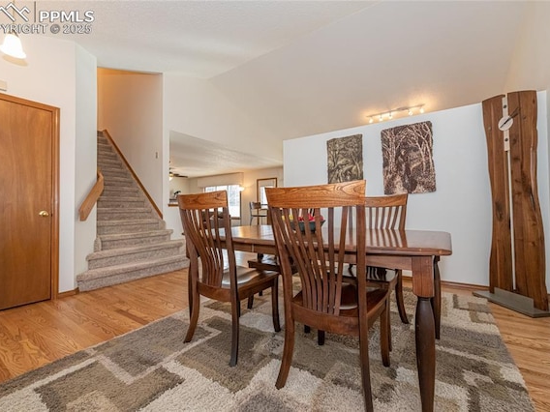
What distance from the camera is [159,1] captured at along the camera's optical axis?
2.42 meters

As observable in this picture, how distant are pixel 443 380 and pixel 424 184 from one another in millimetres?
2118

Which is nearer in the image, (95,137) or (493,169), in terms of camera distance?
(493,169)

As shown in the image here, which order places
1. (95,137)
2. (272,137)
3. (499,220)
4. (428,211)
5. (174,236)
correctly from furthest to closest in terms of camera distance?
(272,137) > (174,236) > (95,137) > (428,211) > (499,220)

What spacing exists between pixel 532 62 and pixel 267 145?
5.03 meters

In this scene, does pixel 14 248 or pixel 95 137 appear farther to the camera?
pixel 95 137

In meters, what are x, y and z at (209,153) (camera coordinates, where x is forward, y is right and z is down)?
(6.33, -1.62, -1.32)

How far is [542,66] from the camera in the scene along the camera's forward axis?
2.33 metres

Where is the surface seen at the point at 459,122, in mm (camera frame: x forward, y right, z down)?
(2659, 2006, -908)

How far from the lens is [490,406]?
106cm

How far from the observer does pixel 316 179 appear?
12.0ft

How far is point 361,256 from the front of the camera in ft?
3.33

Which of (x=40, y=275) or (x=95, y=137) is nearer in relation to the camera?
(x=40, y=275)

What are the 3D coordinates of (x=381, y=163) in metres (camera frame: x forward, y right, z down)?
(3.11, 1.35, -0.53)

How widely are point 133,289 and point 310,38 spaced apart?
13.4 feet

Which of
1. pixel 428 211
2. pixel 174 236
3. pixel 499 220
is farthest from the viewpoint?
pixel 174 236

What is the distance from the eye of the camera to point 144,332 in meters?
1.87

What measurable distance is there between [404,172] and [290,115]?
11.2 feet

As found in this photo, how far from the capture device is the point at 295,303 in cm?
126

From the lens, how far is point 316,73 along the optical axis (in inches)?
173

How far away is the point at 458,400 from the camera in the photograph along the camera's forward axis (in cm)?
110

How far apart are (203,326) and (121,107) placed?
209 inches

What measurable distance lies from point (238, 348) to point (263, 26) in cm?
355
